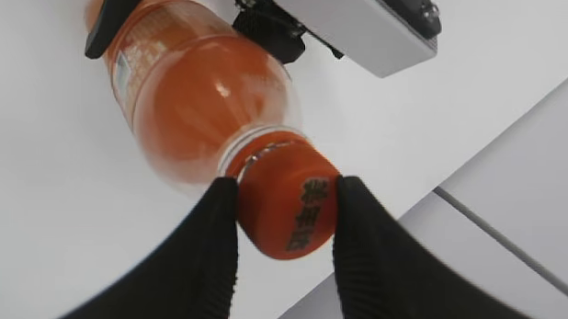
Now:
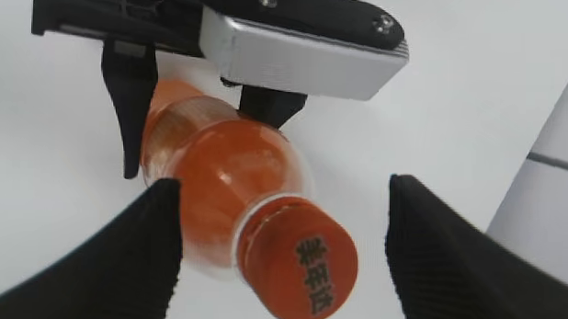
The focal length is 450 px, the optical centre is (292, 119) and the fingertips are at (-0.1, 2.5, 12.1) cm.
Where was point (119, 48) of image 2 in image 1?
out of view
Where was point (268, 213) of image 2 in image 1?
[274, 142]
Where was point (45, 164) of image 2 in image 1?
out of view
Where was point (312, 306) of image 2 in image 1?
[289, 243]
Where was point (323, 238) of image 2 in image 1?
[329, 184]
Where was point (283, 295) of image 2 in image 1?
[271, 225]
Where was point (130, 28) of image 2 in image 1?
out of view
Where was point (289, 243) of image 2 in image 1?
[299, 176]
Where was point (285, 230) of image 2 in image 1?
[297, 162]
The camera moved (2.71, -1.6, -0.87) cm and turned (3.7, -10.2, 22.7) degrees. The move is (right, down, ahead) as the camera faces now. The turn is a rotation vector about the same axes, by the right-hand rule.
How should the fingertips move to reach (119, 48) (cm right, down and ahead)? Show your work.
Same point in image 1: out of view, so can't triangulate
Estimated depth ≈ 20.8 cm
Right of the camera = (x - centre x) * depth / focal length = (119 - 292) * 20.8 / 450 = -8.0 cm
Down from the camera = (y - centre y) * depth / focal length = (48 - 119) * 20.8 / 450 = -3.3 cm
Offset = (right, down, depth) - fingertips = (-8.0, -3.3, 20.8) - (-0.1, 2.5, 12.1) = (-7.9, -5.8, 8.7) cm
Between the fingers? no
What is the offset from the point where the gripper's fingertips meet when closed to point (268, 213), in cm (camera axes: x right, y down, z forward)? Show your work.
Same point in image 1: (274, 142)
Lens distortion: small
Corrected for the turn = (274, 142) rotated by (-3.7, 10.2, -22.7) degrees = (369, 160)
Parallax in x = 369 - 268 = 101 px
Pixels from centre = 369 - 292 = 77 px
Depth = (focal length * move right - pixels from centre * move ahead) / parallax = (450 * 2.71 - 77 * (-0.87)) / 101 = (1219.5 - (-66.99)) / 101 = 1286.49 / 101 = 12.7 cm
Right of the camera = (x - centre x) * depth / focal length = (268 - 292) * 12.7 / 450 = -0.7 cm
Down from the camera = (y - centre y) * depth / focal length = (213 - 119) * 12.7 / 450 = 2.7 cm
Offset = (right, down, depth) - fingertips = (-0.7, 2.7, 12.7) - (-0.1, 2.5, 12.1) = (-0.6, 0.2, 0.6) cm
Between the fingers? maybe
